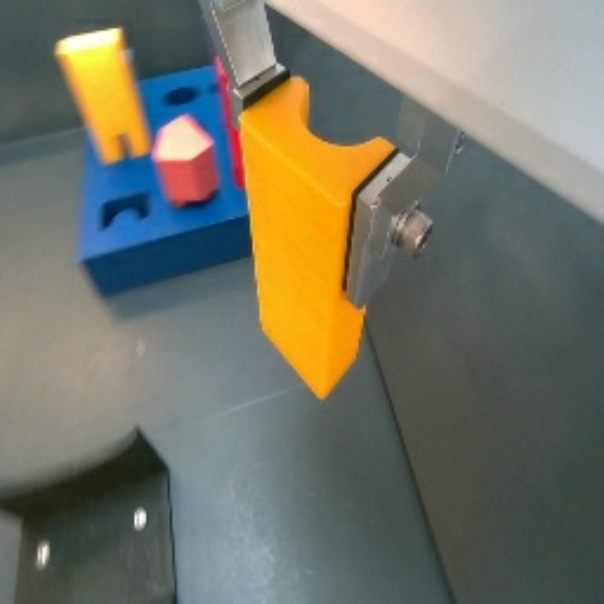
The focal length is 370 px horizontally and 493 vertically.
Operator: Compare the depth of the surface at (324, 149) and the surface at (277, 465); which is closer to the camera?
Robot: the surface at (324, 149)
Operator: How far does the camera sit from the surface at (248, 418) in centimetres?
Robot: around 34.5 centimeters
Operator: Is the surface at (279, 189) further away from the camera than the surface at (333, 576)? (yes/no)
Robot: no
